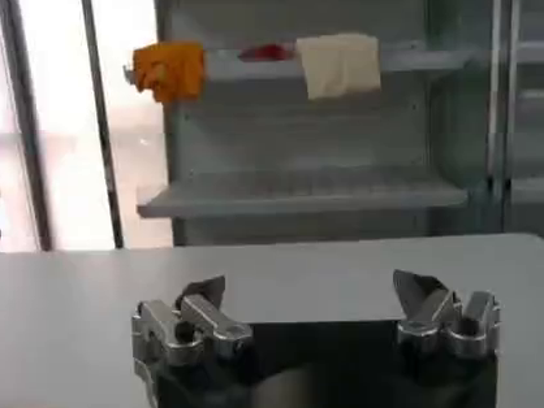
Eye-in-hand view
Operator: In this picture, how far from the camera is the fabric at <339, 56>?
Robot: 109.3 centimetres
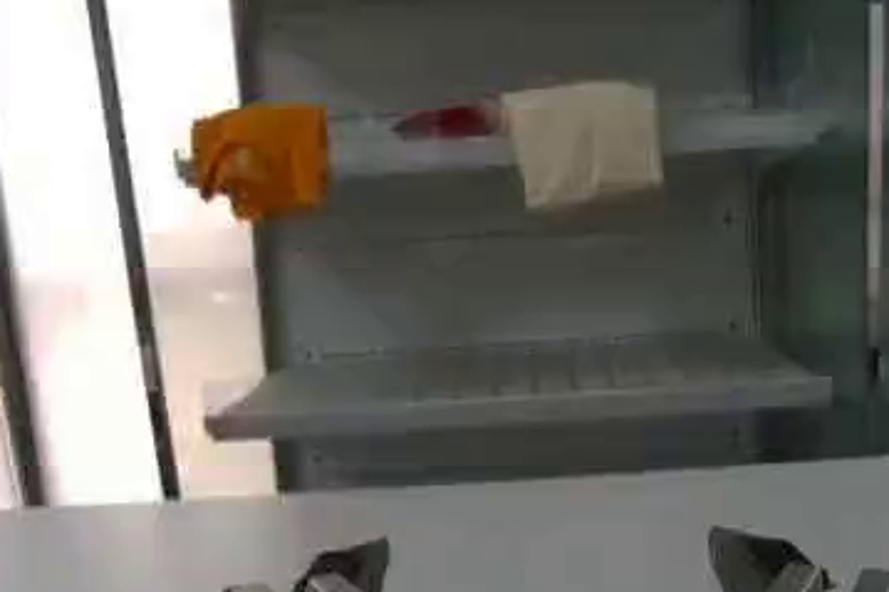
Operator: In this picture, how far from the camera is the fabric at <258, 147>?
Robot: 109.9 centimetres
